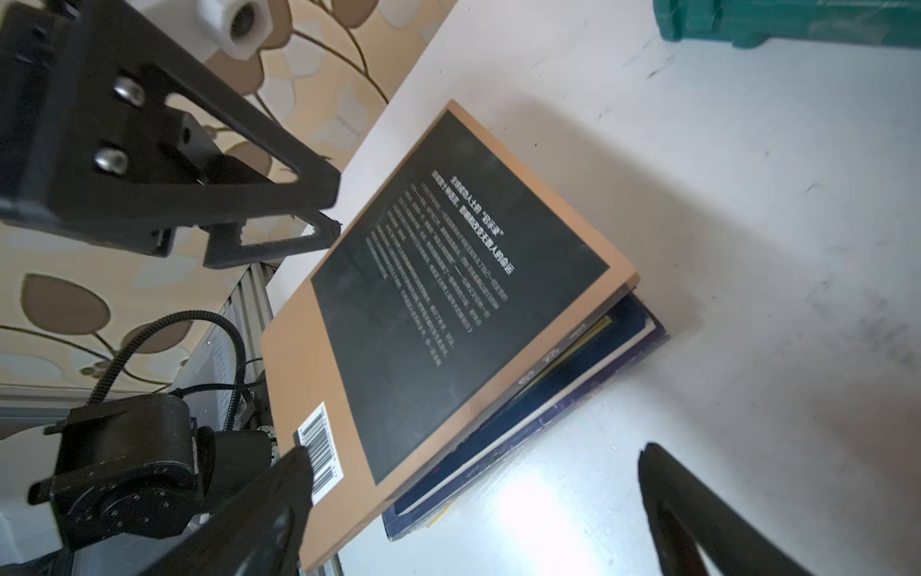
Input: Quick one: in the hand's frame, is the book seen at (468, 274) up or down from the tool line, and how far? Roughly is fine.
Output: You'd move 2 centimeters up.
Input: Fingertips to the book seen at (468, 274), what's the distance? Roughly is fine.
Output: I'd put it at 8 centimeters.
